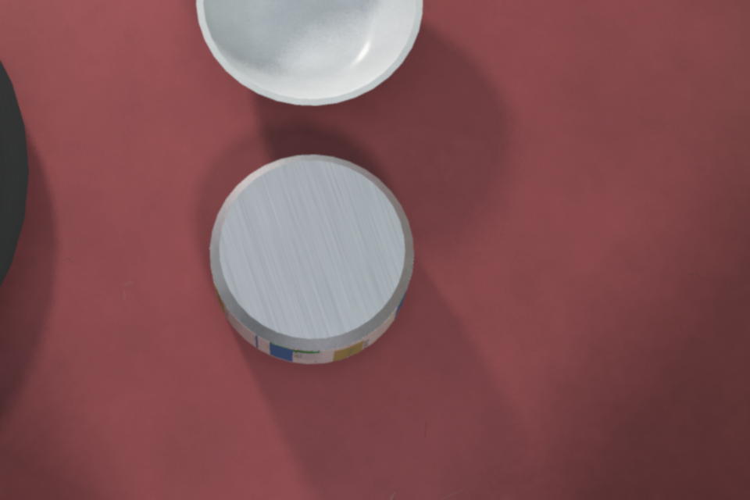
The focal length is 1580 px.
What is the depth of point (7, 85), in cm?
68.6
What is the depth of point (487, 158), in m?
0.706
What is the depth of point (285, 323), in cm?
64.4
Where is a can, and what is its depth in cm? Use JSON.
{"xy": [311, 258], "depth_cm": 65.2}
